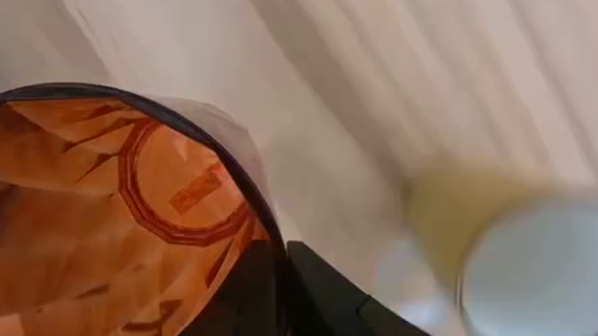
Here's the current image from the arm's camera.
The distance from the camera to the spot at (454,56) comes out to 324 mm.
The camera is separated from the spot at (571,70) by 335 mm.
Checking the spot at (120,74) against the spot at (546,300), the farther from the camera turns out to be the spot at (120,74).
Between the spot at (34,192) and the spot at (377,6), the more distant from the lens is the spot at (377,6).
From the viewpoint of this photo, the spot at (286,42) is 310 mm away.
